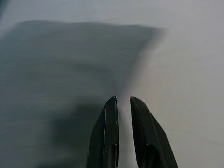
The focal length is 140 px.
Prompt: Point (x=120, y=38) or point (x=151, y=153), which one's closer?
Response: Point (x=151, y=153)

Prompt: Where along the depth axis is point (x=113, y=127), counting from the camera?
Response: Around 7.3 centimeters

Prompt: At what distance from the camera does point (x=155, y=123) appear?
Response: Around 7.7 centimeters

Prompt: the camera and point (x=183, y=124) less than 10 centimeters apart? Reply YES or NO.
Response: NO

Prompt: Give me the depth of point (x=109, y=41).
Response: Around 18.2 centimeters

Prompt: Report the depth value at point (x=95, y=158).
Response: Around 6.2 centimeters

